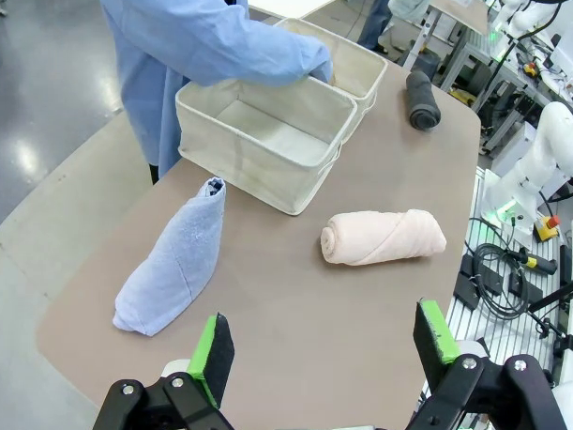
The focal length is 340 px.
Which is nearer to us in this shot, the pale pink roll at (382, 238) or the point at (541, 158)? pale pink roll at (382, 238)
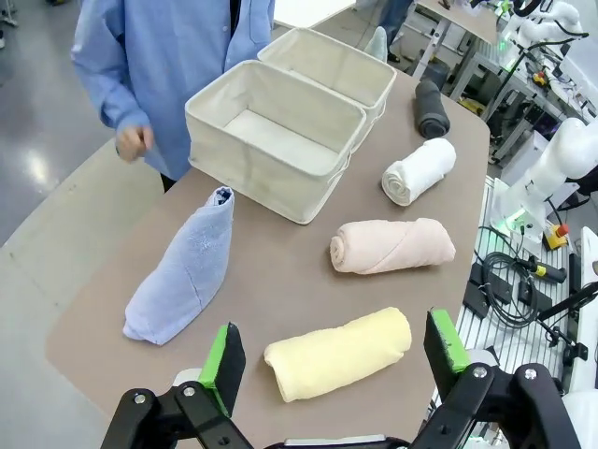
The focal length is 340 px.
Which is nearer to us in this shot, the yellow roll at (369, 341) or the point at (84, 183)? yellow roll at (369, 341)
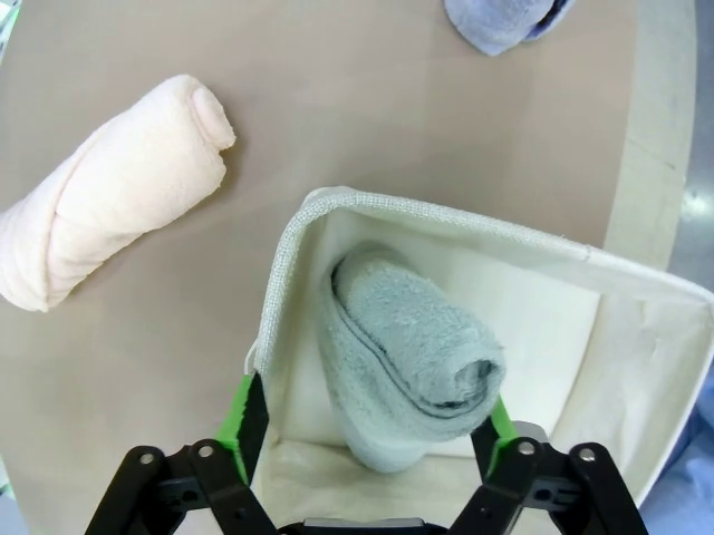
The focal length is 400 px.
Which is nearer to us in this shot, the point at (167, 75) or the point at (232, 383)? point at (167, 75)
